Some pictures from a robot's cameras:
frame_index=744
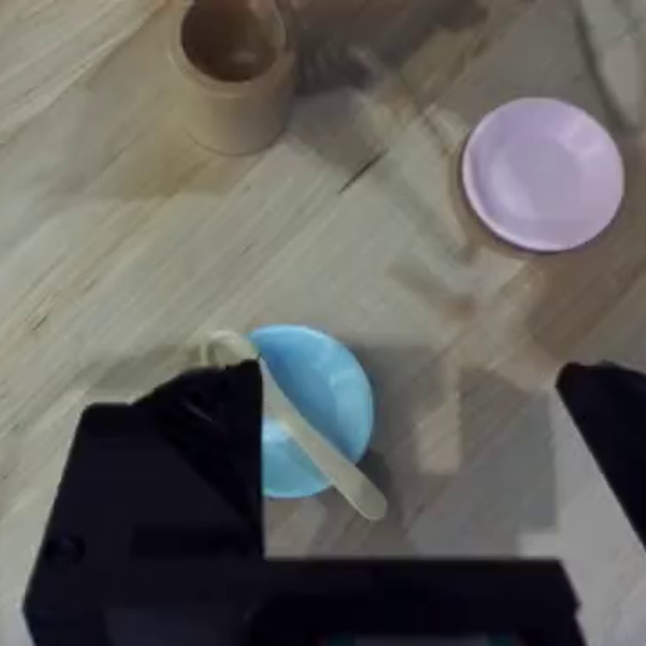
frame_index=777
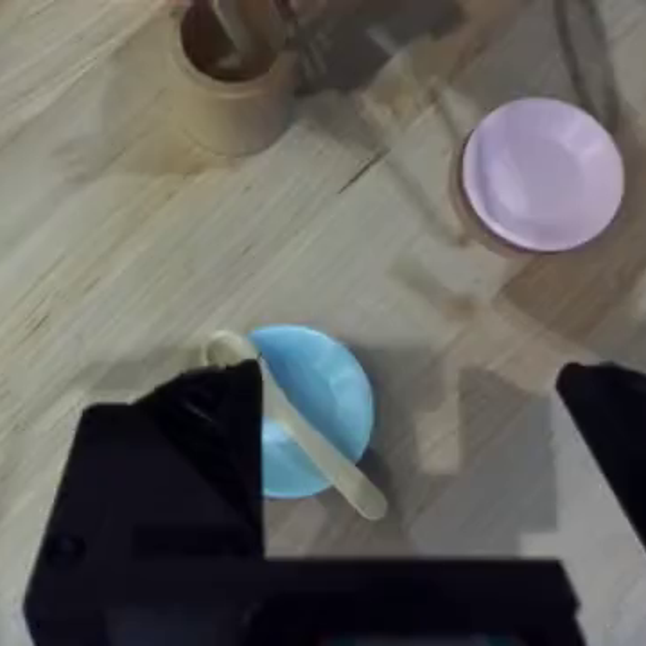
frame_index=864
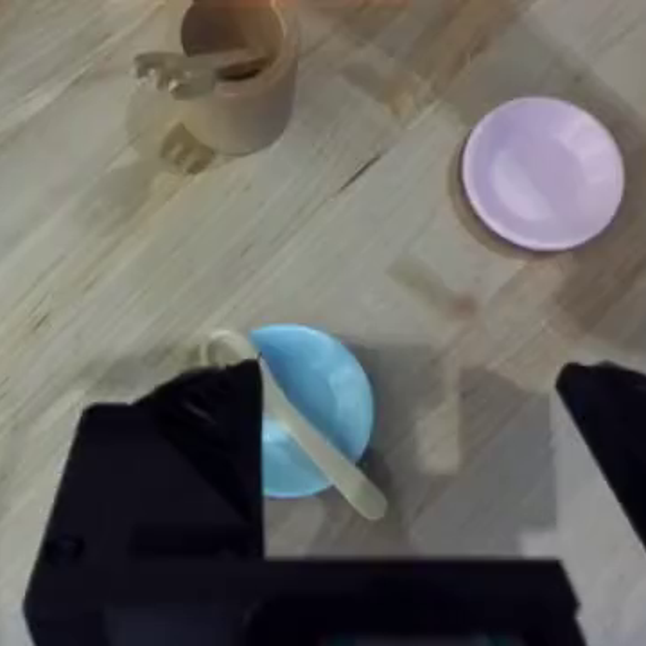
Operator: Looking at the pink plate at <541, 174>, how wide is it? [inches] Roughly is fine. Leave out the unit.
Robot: 3
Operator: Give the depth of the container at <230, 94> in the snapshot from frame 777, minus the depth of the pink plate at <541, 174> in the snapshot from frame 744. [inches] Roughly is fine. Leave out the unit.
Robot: -2
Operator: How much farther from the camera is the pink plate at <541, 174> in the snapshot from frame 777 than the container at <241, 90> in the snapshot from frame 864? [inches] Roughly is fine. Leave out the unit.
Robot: 2
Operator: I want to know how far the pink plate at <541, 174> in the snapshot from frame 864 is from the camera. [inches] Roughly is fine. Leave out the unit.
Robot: 13
